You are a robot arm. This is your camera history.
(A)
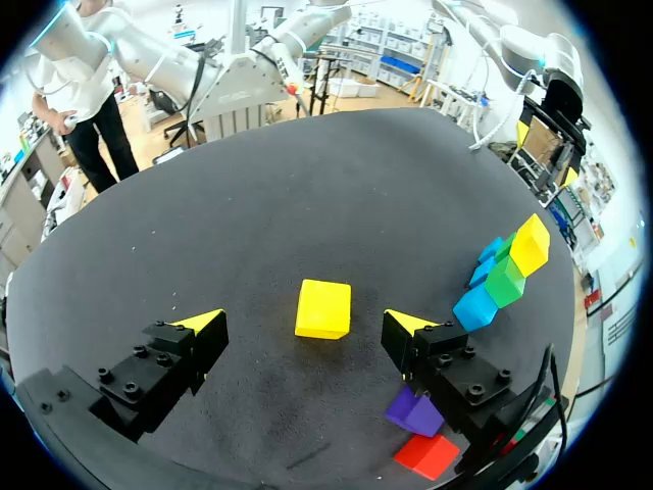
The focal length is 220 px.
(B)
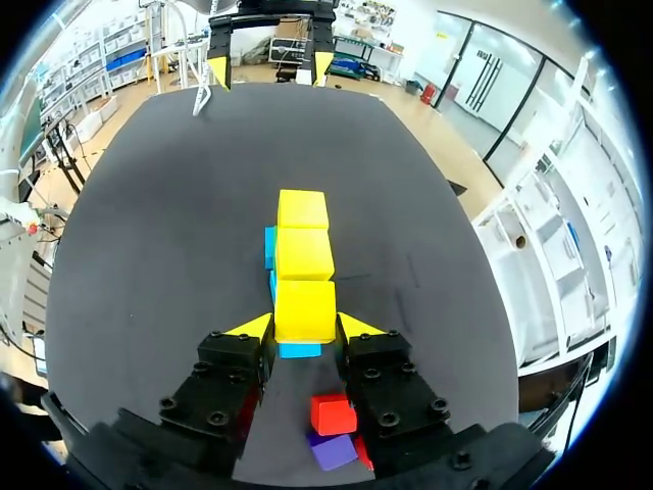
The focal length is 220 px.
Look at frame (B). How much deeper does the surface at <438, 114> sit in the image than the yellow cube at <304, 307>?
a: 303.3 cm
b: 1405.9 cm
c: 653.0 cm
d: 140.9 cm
a
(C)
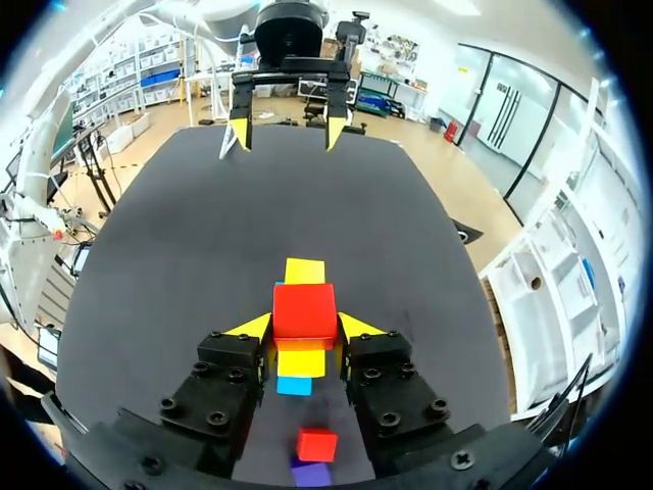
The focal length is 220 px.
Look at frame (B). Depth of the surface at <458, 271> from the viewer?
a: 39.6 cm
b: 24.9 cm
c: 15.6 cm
b
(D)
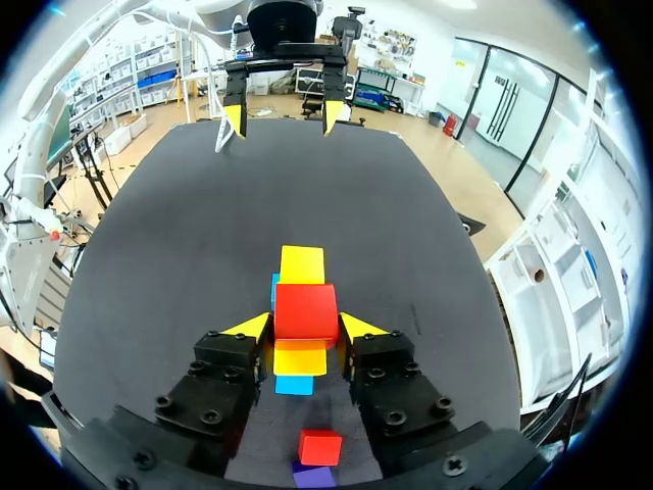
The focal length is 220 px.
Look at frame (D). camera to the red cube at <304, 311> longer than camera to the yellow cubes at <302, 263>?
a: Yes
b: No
b
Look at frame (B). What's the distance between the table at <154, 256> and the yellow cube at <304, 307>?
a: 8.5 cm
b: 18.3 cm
b
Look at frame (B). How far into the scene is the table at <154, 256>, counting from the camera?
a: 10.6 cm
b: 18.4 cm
b
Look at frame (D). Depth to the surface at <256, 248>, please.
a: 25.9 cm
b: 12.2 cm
a
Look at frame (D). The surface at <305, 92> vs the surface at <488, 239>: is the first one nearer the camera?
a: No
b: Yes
a
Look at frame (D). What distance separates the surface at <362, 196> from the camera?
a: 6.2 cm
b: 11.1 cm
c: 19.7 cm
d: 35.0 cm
d
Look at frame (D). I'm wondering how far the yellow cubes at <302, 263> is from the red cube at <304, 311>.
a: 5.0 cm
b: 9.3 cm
a
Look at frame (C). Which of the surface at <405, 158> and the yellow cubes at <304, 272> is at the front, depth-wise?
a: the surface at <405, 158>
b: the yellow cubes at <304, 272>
b
